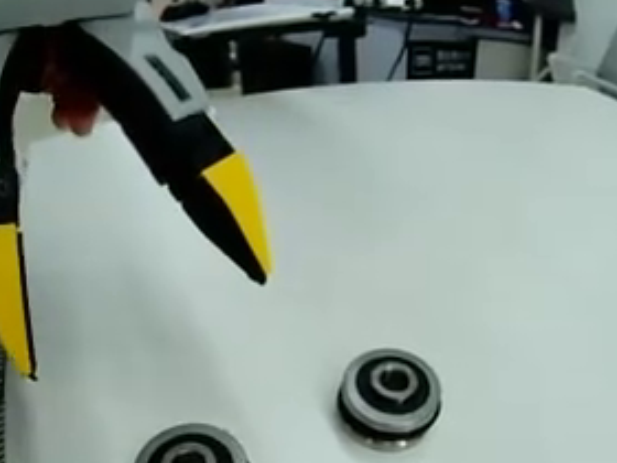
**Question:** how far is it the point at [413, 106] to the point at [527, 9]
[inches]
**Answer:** 85.1

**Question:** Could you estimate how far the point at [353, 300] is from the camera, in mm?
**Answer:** 254

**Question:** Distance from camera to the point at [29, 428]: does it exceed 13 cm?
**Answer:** Yes.

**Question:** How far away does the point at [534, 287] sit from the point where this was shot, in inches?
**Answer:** 10.7

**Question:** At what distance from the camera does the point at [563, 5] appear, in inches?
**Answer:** 78.7

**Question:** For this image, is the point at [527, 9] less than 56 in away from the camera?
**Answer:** No.

